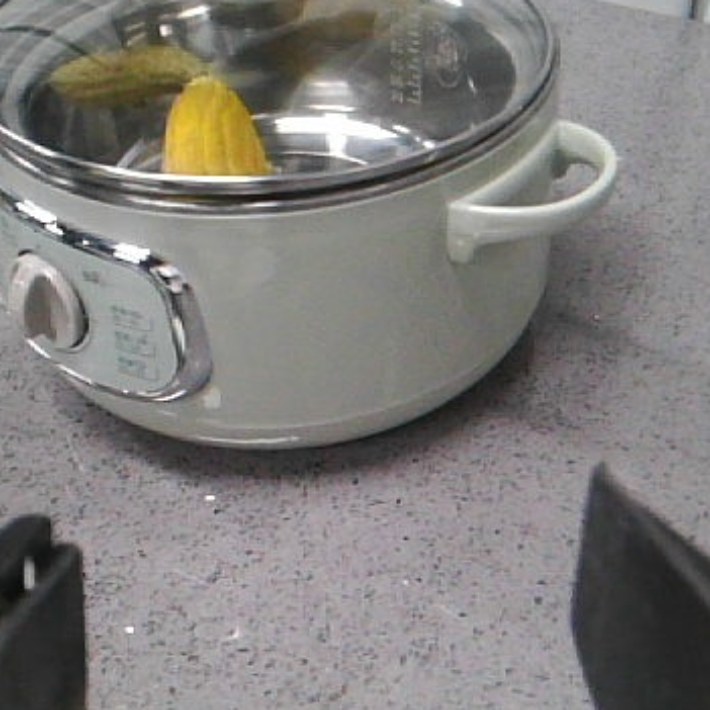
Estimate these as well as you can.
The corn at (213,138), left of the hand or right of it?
Relative to the gripper, the corn at (213,138) is on the left.

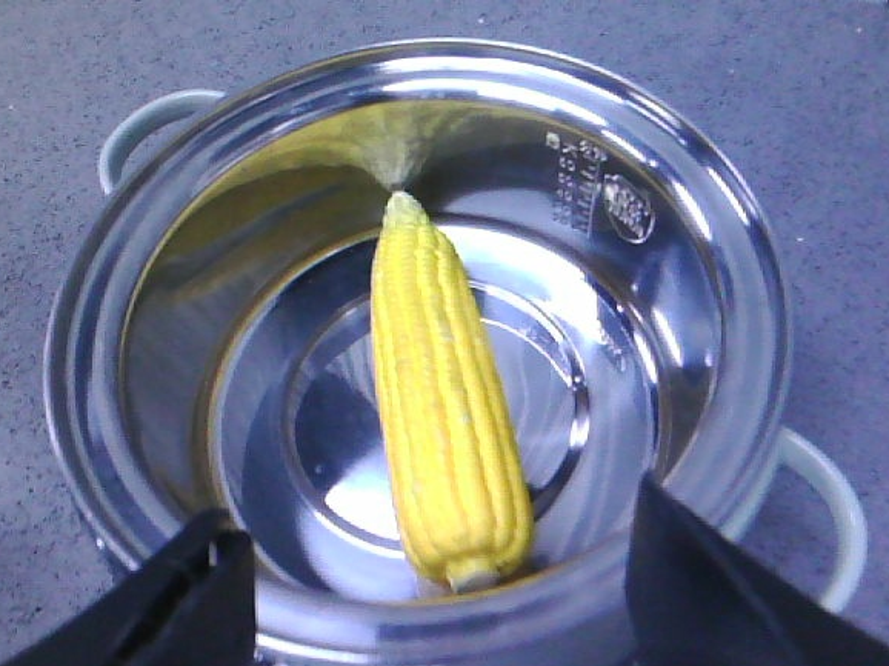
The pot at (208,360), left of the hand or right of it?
Relative to the gripper, the pot at (208,360) is on the left.

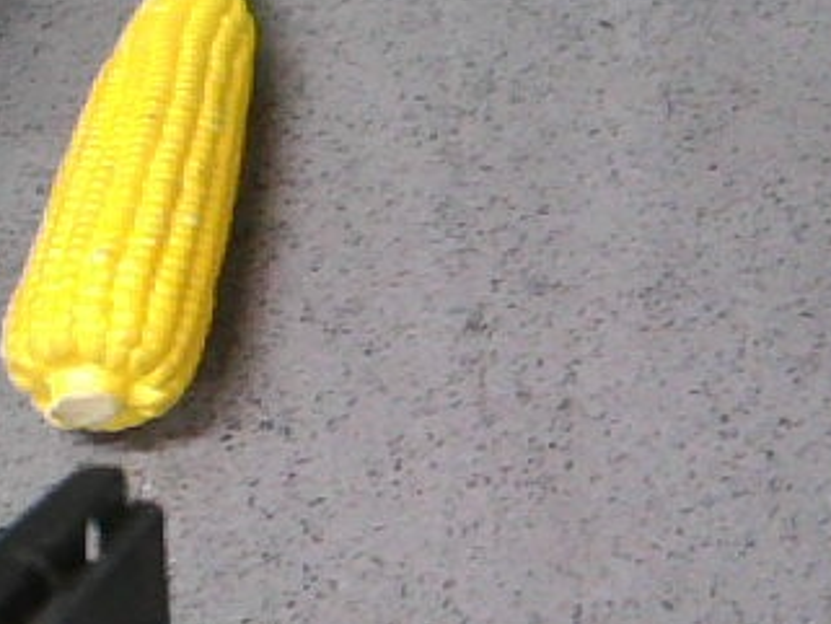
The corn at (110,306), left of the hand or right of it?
Relative to the gripper, the corn at (110,306) is on the left.

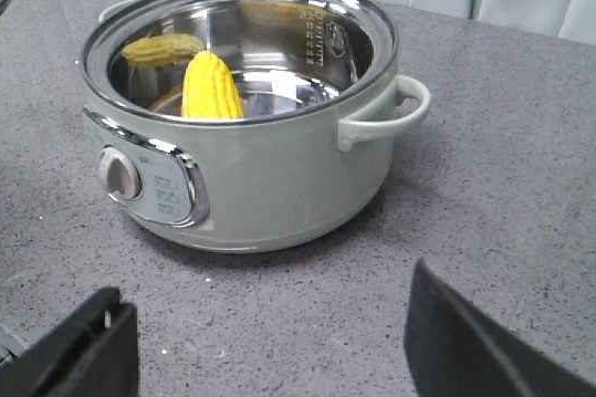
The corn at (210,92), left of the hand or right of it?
Relative to the gripper, the corn at (210,92) is on the left.

